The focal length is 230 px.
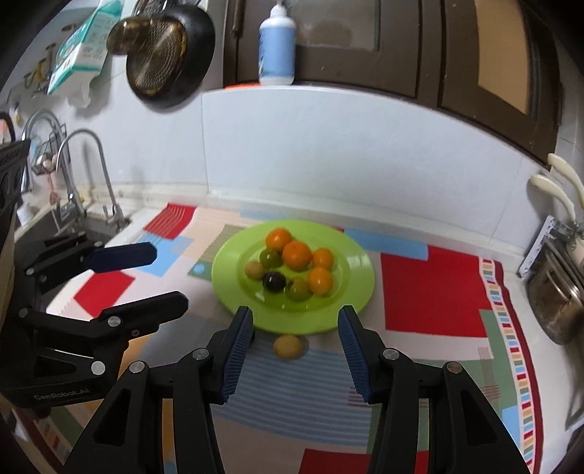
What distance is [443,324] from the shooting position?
0.802 feet

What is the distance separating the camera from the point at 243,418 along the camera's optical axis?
158mm

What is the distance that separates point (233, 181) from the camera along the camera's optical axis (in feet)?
1.306

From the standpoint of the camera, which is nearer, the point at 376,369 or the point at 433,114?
the point at 376,369

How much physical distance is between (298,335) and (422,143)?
12.85 inches

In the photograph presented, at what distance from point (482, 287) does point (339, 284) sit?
0.277 meters

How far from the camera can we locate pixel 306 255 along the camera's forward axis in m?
0.297

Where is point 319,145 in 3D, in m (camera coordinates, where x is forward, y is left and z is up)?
(0.324, -0.038, 0.166)

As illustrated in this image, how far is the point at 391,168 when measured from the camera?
318mm

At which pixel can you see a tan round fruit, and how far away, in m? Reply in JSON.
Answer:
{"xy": [287, 346], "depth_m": 0.202}

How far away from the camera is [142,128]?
0.354 meters

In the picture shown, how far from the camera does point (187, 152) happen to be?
14.83 inches

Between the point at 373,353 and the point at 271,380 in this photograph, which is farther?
the point at 271,380

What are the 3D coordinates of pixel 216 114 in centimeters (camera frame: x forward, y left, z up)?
(32.1, 13.7, 23.7)

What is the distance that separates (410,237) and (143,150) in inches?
23.05

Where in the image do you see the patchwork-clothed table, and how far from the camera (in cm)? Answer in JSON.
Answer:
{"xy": [434, 288], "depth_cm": 29.4}

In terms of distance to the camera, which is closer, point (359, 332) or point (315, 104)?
point (359, 332)

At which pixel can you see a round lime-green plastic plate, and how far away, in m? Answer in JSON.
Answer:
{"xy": [360, 288], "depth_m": 0.274}

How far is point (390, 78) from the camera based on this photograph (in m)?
0.276

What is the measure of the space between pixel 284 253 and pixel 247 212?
14.8 centimetres
